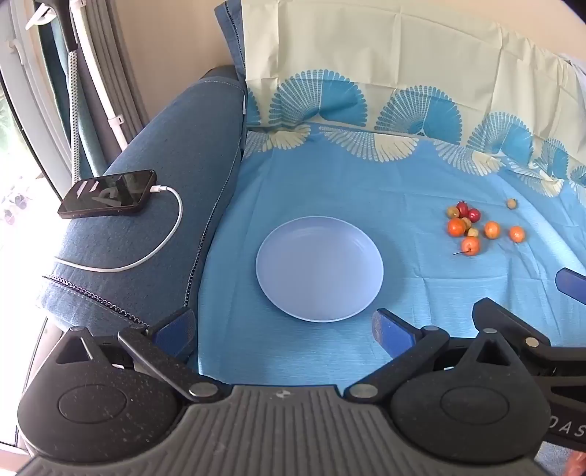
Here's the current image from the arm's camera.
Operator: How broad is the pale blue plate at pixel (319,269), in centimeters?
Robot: roughly 20.1 centimeters
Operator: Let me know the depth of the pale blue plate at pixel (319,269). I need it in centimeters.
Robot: roughly 43.2 centimeters
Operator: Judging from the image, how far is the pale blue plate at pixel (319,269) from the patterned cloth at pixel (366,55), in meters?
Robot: roughly 0.548 meters
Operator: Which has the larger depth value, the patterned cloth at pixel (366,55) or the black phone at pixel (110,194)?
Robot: the patterned cloth
